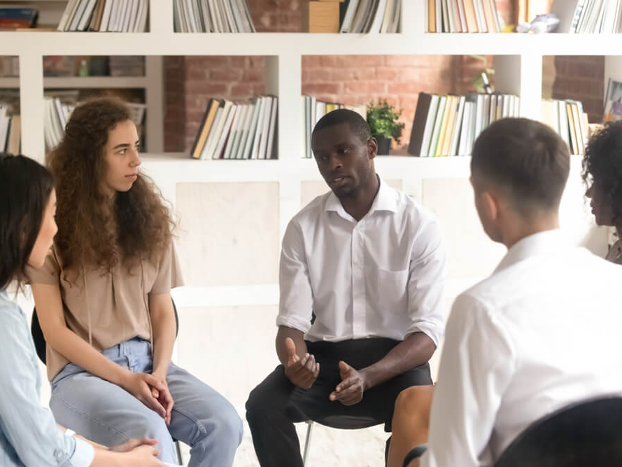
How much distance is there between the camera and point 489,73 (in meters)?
5.65

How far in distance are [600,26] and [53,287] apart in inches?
98.7

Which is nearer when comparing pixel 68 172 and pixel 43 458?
pixel 43 458

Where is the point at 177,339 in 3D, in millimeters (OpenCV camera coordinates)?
(-536, 427, 3499)

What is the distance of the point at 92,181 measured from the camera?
2.40 meters

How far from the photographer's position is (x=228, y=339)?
11.7 feet

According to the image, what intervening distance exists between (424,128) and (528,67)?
1.65ft

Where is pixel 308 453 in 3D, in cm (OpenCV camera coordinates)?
(-1, 81, 322)

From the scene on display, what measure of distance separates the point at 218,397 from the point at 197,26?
62.2 inches

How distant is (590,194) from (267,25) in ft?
11.1

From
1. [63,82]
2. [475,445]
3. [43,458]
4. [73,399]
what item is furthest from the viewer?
[63,82]

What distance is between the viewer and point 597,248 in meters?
3.77

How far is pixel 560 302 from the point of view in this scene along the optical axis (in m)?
1.38

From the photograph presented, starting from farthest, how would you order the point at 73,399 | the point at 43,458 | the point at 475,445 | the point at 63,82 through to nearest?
the point at 63,82 > the point at 73,399 > the point at 43,458 > the point at 475,445

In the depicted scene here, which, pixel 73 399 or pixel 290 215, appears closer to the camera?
pixel 73 399

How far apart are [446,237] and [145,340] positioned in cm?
158

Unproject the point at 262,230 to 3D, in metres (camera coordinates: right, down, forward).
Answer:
(-0.19, -0.01, 3.50)

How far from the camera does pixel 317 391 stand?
2453mm

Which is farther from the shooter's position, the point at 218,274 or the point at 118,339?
the point at 218,274

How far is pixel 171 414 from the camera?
2.33 m

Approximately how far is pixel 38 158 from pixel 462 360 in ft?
7.72

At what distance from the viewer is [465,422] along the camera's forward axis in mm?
1364

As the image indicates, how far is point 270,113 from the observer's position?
3450 mm
